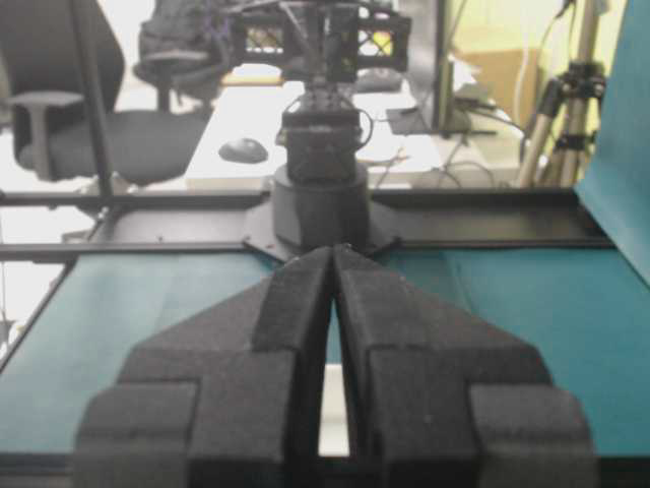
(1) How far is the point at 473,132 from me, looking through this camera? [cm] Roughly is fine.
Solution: 135 centimetres.
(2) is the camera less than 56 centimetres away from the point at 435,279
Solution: No.
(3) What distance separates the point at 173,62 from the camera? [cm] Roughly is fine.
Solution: 207 centimetres.
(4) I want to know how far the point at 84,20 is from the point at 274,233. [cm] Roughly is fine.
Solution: 41 centimetres.
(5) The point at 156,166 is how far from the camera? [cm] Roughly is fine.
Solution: 174 centimetres.
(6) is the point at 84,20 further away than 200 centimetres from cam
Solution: No.
